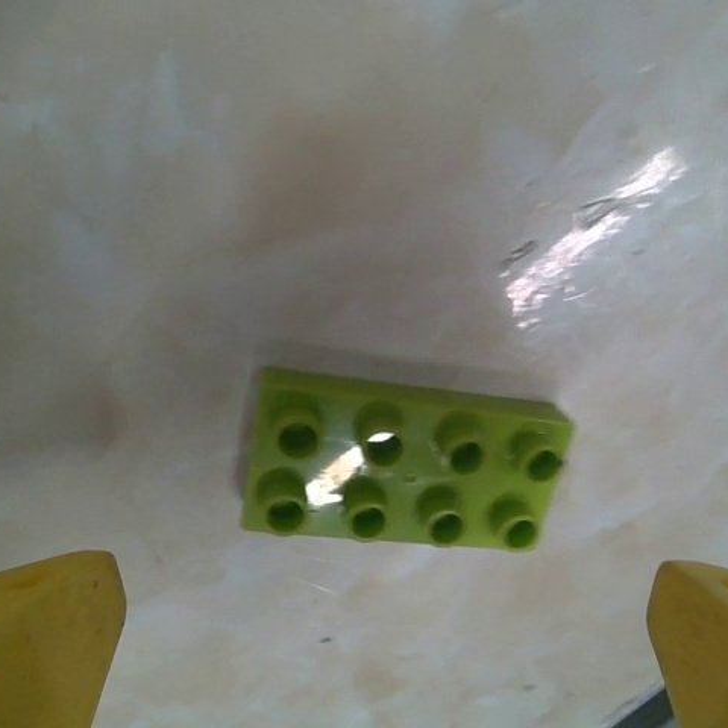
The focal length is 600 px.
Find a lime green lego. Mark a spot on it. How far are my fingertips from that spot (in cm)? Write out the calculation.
Where the fingertips would meet: pixel (387, 586), depth ≈ 9.4 cm
Lime green lego: pixel (357, 458), depth ≈ 11.4 cm
Forward = object depth - fingertip depth = 11.4 - 9.4 = 2.0 cm
Right of the fingertips ≈ -0.6 cm
Down from the fingertips ≈ -1.7 cm
Distance = √(forward² + right² + down²) = √(2.0² + (-0.6)² + (-1.7)²) = 2.7 cm
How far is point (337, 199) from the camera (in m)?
0.107
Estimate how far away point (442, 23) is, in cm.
10.0
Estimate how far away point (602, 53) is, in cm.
10.5
